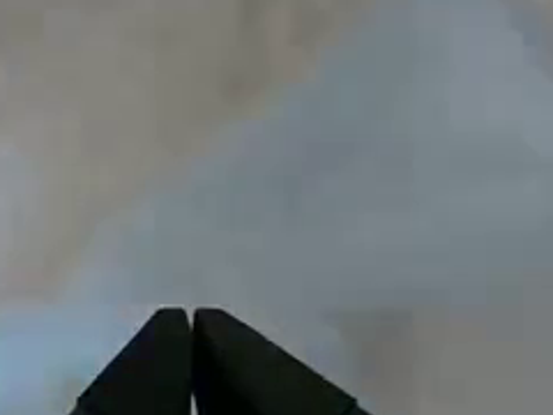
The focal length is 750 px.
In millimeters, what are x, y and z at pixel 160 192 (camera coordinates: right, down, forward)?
(-30, -4, 190)

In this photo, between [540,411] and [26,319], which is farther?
[540,411]

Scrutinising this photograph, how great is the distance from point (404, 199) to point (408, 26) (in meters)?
0.050

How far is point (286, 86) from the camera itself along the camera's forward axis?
0.208 meters

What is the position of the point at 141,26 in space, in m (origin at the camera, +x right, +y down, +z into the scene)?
(-0.035, -0.047, 0.192)

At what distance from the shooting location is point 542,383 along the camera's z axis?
23.4 cm

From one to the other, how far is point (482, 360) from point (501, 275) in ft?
0.082

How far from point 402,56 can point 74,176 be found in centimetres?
10.1

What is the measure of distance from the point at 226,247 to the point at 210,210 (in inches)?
0.41

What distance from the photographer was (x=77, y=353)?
178mm

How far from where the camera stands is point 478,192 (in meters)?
0.230

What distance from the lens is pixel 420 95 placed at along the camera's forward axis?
0.738 ft

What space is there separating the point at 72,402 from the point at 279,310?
2.34 inches

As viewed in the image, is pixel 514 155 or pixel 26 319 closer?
pixel 26 319

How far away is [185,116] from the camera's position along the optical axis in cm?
19.5

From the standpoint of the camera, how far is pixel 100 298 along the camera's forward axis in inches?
7.13

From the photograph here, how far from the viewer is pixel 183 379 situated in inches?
3.17

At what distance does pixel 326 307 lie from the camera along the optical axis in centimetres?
20.7

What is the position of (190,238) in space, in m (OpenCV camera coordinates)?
(-0.023, 0.008, 0.192)

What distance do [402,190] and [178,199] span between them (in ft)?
0.215
